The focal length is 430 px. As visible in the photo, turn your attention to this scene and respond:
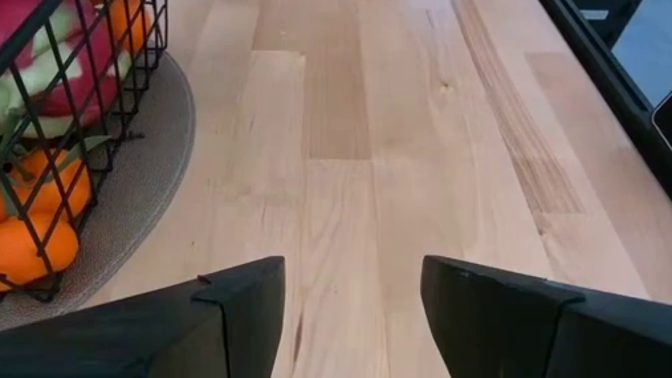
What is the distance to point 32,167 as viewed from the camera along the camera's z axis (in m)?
0.207

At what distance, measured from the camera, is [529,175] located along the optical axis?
0.309m

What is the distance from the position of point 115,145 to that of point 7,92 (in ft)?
0.351

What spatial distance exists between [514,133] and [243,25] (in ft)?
0.913

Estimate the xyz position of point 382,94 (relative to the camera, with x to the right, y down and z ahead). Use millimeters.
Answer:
(38, -79, 366)

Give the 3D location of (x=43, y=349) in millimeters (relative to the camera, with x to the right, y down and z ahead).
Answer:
(-29, 16, 40)

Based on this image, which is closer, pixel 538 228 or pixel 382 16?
pixel 538 228

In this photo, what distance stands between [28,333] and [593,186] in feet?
1.106

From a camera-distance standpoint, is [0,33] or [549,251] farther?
[549,251]

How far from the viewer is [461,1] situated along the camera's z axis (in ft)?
1.642

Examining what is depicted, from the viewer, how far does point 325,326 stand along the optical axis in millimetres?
219

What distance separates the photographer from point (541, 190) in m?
0.300

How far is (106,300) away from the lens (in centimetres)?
21.9

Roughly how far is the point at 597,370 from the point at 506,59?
413 mm

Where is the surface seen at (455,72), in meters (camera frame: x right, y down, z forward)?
(0.107, -0.105, 0.398)

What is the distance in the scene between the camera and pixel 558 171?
31.4 centimetres

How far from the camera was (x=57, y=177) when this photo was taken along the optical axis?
0.203 m

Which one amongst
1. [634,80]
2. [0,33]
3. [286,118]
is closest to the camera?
[0,33]

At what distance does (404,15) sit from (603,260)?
0.321 m

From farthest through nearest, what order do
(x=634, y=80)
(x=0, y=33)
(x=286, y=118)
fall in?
(x=634, y=80), (x=286, y=118), (x=0, y=33)

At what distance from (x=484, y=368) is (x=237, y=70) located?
0.349 metres

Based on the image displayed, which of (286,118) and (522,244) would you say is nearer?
(522,244)

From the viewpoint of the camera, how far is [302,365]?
0.671ft
